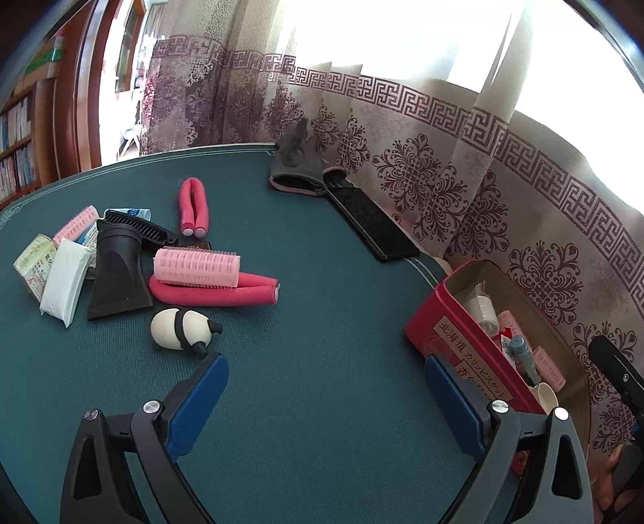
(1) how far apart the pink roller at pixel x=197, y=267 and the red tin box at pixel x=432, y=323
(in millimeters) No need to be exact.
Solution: 194
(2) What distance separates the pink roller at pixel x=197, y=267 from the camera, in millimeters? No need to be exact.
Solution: 173
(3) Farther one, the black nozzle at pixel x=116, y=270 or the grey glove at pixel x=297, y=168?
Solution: grey glove
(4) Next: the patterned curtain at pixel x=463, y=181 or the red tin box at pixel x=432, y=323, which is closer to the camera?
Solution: red tin box
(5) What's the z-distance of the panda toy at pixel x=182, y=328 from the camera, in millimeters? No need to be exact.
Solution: 150
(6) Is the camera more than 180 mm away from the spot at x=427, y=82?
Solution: Yes
